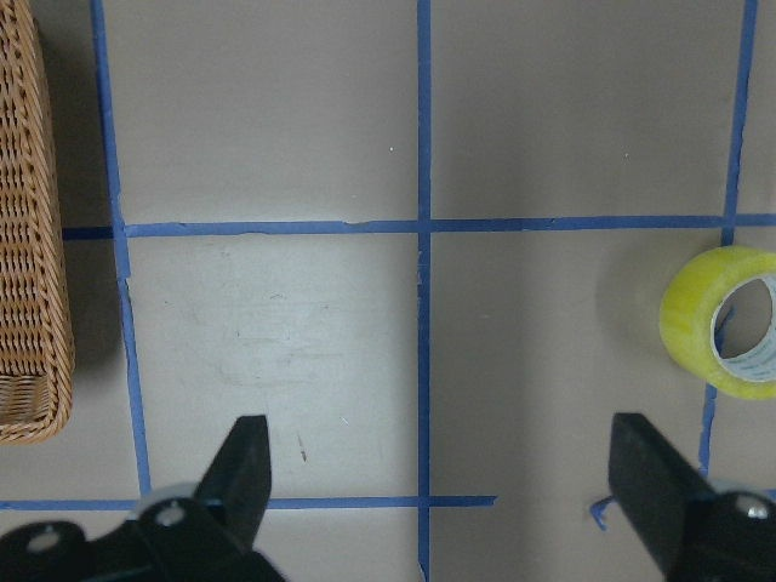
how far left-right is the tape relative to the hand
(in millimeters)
For the tape: 205mm right.
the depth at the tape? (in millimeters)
Close to 422mm.
